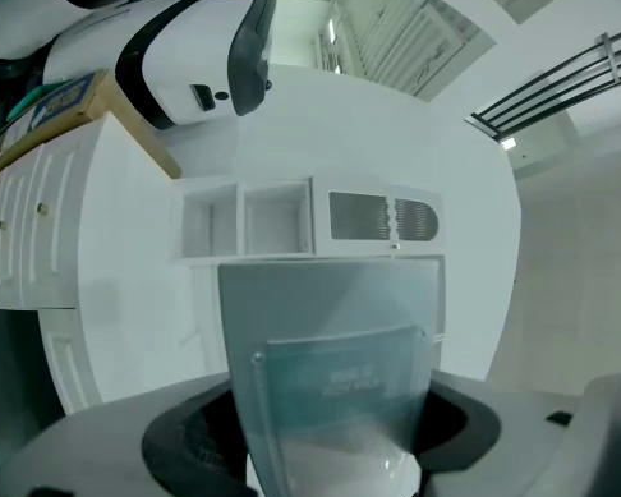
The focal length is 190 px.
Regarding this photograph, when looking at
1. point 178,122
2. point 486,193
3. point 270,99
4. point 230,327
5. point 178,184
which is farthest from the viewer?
point 486,193

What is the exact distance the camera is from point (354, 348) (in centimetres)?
6.4

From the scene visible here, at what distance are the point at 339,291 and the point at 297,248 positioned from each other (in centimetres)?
83.8

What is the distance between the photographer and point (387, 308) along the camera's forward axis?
6.8 cm

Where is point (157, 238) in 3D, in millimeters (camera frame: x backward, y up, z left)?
(-509, 41, 459)

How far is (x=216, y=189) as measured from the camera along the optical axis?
66.3cm

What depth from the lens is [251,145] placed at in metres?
0.921

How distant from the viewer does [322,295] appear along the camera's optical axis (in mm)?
66

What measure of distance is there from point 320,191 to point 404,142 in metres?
0.910

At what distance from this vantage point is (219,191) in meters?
0.676

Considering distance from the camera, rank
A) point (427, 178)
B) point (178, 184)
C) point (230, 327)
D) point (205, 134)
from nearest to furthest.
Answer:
1. point (230, 327)
2. point (178, 184)
3. point (205, 134)
4. point (427, 178)

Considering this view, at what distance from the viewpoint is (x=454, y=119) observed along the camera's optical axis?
1.400 metres

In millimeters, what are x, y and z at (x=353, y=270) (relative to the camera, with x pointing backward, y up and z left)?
(-68, -8, -16)

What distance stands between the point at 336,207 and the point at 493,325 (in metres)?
1.858

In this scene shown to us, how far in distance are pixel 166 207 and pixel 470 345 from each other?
204.4 centimetres

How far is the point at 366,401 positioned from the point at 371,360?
0.019 m

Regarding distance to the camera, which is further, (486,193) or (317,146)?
(486,193)

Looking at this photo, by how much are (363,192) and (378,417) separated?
752 mm

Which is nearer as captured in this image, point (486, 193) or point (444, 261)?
point (444, 261)

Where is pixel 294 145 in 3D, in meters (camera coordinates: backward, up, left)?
(-0.971, 0.546, 0.089)

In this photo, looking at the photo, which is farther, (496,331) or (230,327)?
(496,331)

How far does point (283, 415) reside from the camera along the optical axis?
0.059m

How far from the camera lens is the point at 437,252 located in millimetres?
782
